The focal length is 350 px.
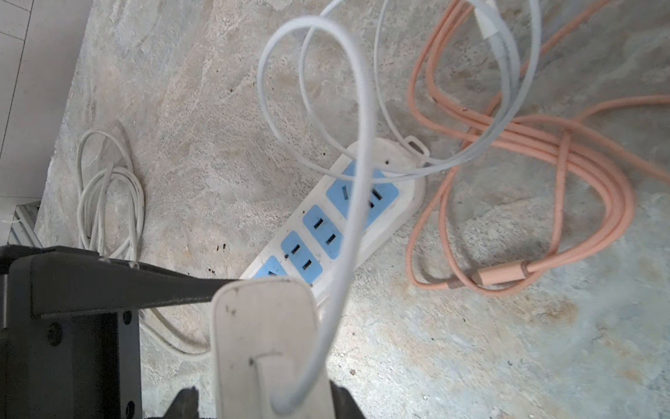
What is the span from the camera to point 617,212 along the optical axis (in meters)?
0.186

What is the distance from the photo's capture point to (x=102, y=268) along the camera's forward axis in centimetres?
11.0

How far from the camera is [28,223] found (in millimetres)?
483

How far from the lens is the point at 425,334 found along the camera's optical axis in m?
0.237

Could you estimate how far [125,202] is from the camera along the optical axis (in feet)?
1.225

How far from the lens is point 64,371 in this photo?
4.42 inches

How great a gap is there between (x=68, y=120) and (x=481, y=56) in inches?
19.74

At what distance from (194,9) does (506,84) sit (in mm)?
283

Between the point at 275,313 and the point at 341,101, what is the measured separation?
20.3 cm

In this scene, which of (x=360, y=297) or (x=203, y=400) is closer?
(x=360, y=297)

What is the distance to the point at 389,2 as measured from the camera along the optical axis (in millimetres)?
248

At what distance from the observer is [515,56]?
215mm

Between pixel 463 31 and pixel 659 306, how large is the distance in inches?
6.30

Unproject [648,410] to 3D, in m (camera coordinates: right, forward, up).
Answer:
(0.139, 0.197, -0.086)

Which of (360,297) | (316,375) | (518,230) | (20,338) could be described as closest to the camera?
(316,375)

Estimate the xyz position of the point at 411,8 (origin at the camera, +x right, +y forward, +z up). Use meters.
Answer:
(0.045, 0.243, 0.121)

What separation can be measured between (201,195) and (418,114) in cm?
20.2

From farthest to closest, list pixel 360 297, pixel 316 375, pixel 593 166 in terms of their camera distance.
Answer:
1. pixel 360 297
2. pixel 593 166
3. pixel 316 375

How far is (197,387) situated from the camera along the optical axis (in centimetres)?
32.0

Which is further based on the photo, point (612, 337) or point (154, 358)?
point (154, 358)

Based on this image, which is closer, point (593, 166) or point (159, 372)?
point (593, 166)

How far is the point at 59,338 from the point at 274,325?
0.308 ft

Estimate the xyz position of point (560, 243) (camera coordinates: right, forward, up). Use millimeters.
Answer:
(112, 212, -17)
